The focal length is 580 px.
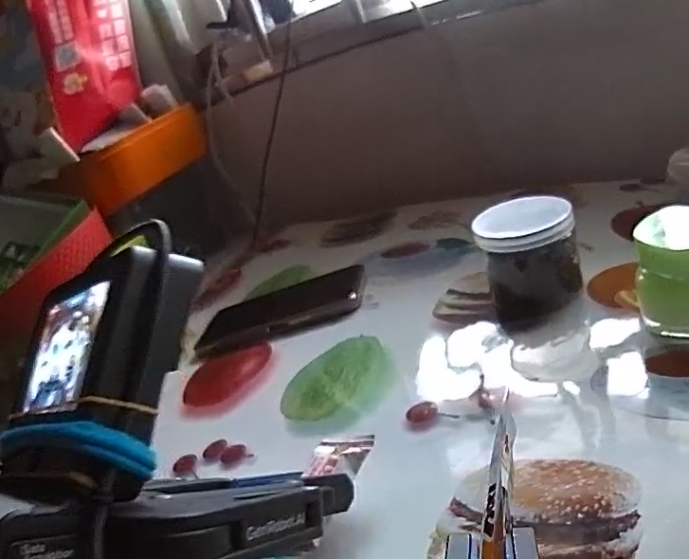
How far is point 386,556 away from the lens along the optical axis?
24.5 cm

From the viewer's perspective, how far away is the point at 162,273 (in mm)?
176

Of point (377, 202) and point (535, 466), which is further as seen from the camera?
point (377, 202)

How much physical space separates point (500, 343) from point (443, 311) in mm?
73

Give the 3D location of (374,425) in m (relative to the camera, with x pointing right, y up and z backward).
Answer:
(0.017, -0.085, -0.335)

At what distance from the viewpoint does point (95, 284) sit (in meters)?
0.185

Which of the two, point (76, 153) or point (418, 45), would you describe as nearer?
point (418, 45)

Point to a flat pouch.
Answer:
(498, 499)

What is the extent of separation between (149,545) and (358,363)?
269 millimetres

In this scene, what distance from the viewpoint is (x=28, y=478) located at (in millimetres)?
156

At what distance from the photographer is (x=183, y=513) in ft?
0.504

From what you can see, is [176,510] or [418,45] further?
[418,45]

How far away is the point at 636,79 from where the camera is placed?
516mm

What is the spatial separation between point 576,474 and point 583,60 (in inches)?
18.00

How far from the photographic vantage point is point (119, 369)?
0.162 m

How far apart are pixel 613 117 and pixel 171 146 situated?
0.527 meters

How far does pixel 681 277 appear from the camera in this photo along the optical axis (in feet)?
0.916

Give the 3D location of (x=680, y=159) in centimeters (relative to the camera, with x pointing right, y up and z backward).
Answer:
(28.0, 11.6, -43.9)
